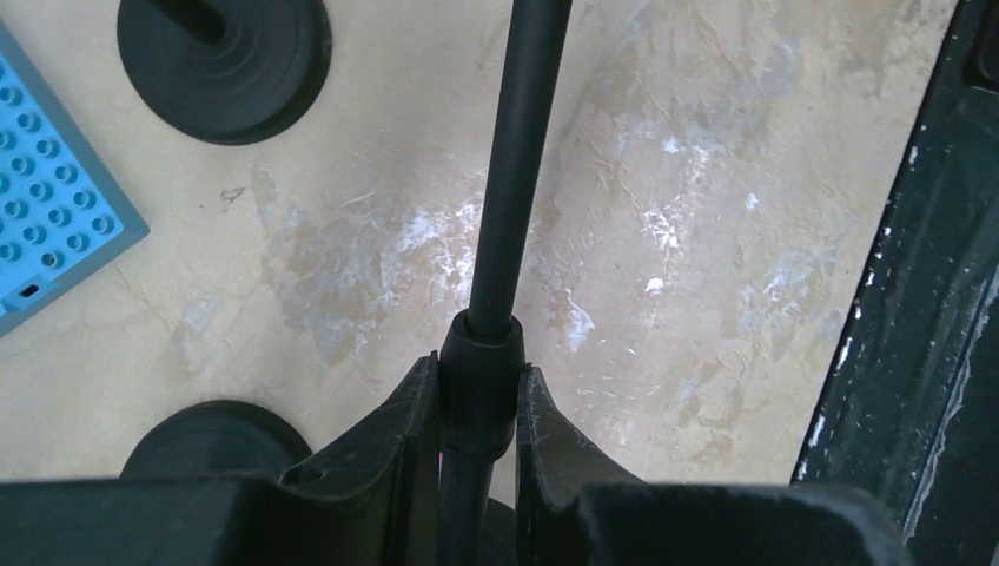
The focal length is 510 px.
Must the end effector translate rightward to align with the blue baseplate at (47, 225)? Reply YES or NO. NO
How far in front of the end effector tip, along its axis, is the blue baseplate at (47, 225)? Roughly 11.9 centimeters.
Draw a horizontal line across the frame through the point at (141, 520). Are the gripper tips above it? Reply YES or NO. YES.
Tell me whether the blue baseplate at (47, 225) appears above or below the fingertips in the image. Above.
